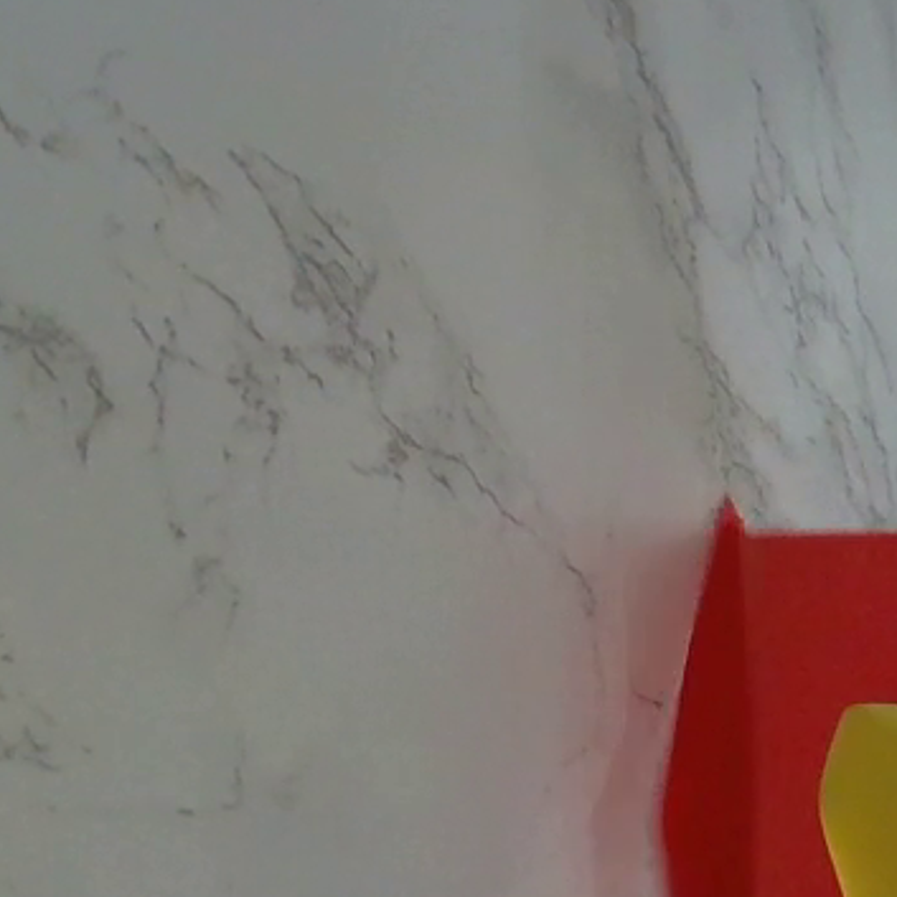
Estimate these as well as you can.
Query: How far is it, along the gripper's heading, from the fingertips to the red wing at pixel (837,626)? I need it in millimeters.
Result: Roughly 100 millimeters
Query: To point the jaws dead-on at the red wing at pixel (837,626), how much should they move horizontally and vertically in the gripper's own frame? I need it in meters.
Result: 0.097 meters to the right, then 0.067 meters down
